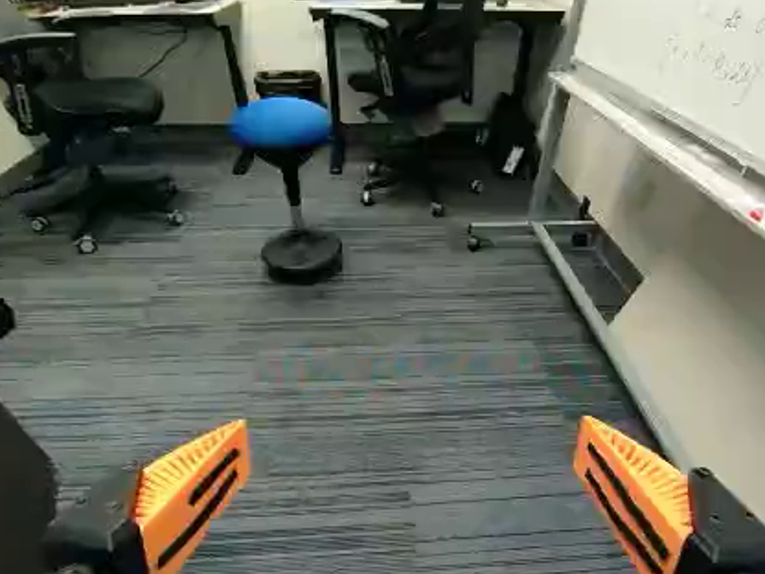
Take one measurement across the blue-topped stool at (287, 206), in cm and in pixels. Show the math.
Actual size ≈ 61.5 cm
Endpoints: (279, 97), (294, 282)
Size in the image = sqrt((294 - 279)^2 + (282 - 97)^2) = 186 px
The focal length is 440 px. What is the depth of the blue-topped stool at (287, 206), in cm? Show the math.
Depth = focal length * actual size / size in the image = 440 * 61.5 / 186 = 145.5 cm
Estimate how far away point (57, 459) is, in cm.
110.7
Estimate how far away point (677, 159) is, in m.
0.903
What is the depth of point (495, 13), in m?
2.088
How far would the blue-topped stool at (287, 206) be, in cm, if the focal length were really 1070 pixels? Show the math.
Depth = focal length * actual size / size in the image = 1070 * 61.5 / 186 = 353.8 cm
